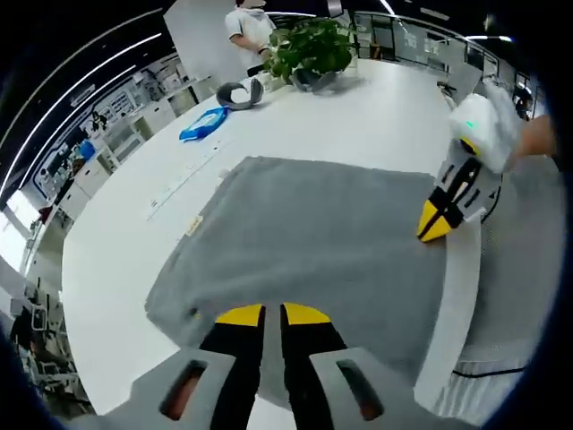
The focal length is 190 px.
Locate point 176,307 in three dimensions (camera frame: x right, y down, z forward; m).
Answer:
(-0.140, 0.121, 0.210)

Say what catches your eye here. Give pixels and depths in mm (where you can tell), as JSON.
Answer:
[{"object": "grey towel", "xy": [313, 242], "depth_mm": 231}, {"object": "potted plant", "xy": [309, 47]}, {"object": "white table", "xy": [116, 260]}, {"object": "blue packet", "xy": [204, 123], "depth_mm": 522}]

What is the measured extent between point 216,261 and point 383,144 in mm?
371

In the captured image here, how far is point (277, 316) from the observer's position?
0.608 ft

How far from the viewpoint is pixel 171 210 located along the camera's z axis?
331 millimetres

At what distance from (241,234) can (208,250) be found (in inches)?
2.15

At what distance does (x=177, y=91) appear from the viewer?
2026 mm

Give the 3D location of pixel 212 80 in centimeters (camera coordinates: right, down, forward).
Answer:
(-111.3, -228.7, 238.7)

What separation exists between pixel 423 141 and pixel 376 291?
35.9cm

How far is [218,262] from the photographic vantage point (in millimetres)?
242

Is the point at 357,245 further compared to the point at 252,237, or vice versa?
the point at 252,237

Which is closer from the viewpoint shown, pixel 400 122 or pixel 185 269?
pixel 185 269

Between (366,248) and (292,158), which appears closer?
(366,248)

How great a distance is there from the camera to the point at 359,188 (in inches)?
10.52

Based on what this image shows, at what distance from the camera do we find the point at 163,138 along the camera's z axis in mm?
637

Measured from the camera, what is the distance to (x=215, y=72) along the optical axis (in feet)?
7.386

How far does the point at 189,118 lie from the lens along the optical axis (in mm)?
698

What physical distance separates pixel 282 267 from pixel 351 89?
2.265 feet
